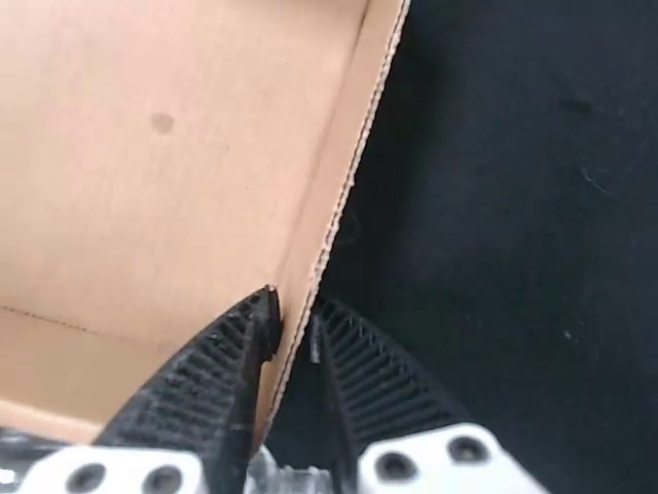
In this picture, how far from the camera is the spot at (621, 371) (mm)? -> Maybe 174 millimetres.
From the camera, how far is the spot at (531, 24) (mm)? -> Approximately 172 millimetres.
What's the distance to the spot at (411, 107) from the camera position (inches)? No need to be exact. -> I'd say 7 inches.
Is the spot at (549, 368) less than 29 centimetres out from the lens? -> Yes.
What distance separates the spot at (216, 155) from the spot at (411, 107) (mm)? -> Straight line: 72 millimetres.
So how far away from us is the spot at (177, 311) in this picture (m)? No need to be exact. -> Its depth is about 0.17 metres.
